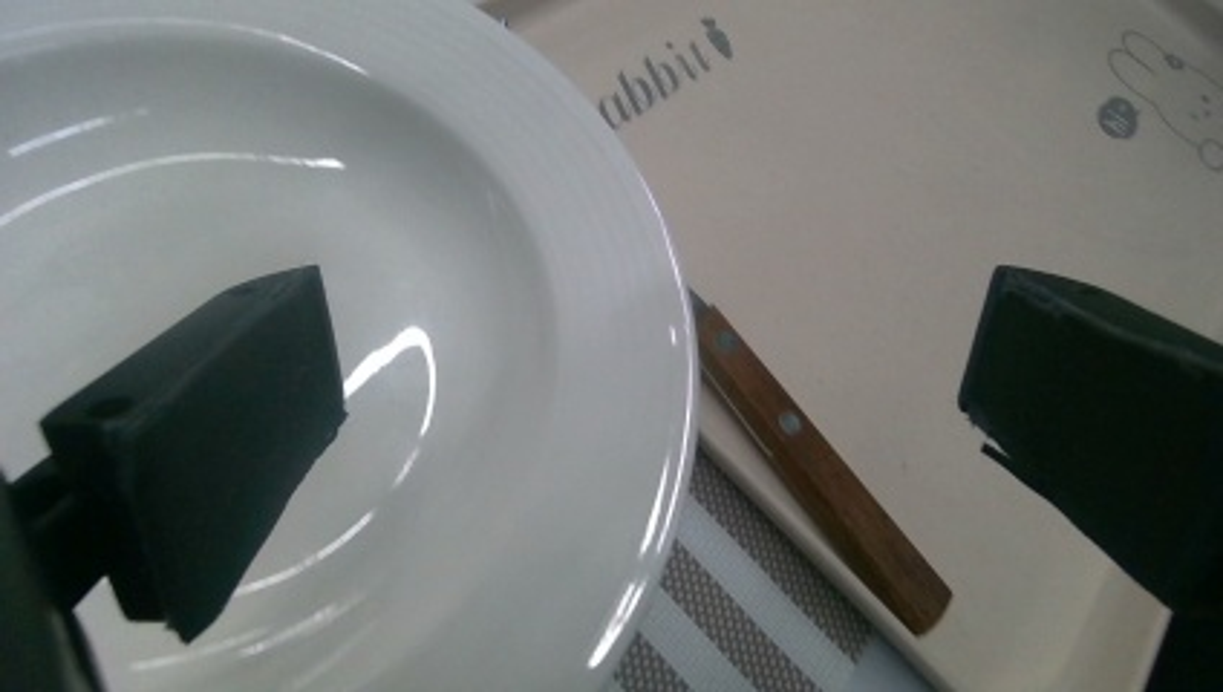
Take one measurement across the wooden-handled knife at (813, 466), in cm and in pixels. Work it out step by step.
Actual size ≈ 1.5 cm
Edges: (789, 487), (833, 450)
Size in the image = √((833 - 789)² + (487 - 450)²) = 57 px
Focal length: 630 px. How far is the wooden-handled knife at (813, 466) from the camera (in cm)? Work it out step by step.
Distance from the camera = focal length · actual size / size in the image = 630 · 1.5 / 57 = 16.6 cm
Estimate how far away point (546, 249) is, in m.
0.150
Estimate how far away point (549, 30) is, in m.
0.214
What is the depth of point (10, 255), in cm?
13.7
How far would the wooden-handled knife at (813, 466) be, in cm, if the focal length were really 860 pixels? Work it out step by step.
Distance from the camera = focal length · actual size / size in the image = 860 · 1.5 / 57 = 22.6 cm
